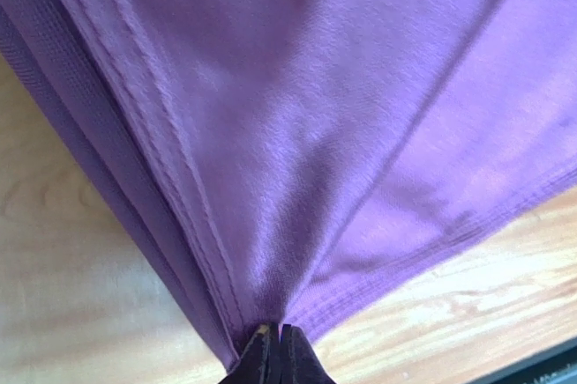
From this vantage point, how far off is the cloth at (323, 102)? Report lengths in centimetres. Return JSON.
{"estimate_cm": 11.6}

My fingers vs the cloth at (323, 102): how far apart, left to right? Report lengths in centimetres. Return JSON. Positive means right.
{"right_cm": 0.9}

